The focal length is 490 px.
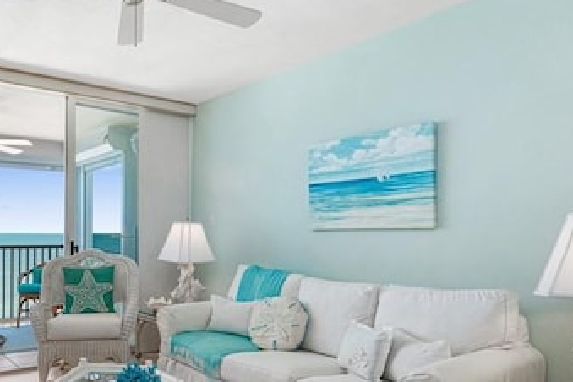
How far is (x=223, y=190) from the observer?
4.55 m

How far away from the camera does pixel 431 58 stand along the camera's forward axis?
125 inches

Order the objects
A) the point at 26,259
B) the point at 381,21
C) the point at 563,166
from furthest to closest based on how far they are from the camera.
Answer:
1. the point at 26,259
2. the point at 381,21
3. the point at 563,166

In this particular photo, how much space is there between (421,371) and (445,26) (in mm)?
2031

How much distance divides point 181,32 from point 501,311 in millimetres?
2408

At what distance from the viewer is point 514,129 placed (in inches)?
112

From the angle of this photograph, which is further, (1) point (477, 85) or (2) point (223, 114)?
(2) point (223, 114)

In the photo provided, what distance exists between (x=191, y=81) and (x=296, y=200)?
1399 mm

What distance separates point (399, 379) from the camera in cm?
223

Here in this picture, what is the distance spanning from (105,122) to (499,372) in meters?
3.66

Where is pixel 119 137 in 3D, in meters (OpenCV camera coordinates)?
(-1.60, -0.51, 4.49)

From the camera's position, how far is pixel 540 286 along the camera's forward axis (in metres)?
2.11

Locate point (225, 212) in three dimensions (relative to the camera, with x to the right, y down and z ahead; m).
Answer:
(-0.58, 0.20, 4.51)

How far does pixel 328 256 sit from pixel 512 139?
1.35m

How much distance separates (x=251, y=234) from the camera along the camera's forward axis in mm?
4245

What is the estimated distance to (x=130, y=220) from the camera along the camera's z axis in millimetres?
4482

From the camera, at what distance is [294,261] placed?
3.85 m

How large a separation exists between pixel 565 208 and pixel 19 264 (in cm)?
622

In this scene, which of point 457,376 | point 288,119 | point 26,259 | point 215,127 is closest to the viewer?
point 457,376

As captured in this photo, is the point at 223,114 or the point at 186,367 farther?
the point at 223,114

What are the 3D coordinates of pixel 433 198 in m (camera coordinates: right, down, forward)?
(0.82, 0.06, 3.08)

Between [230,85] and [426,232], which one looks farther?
[230,85]

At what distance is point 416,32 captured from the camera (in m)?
3.26
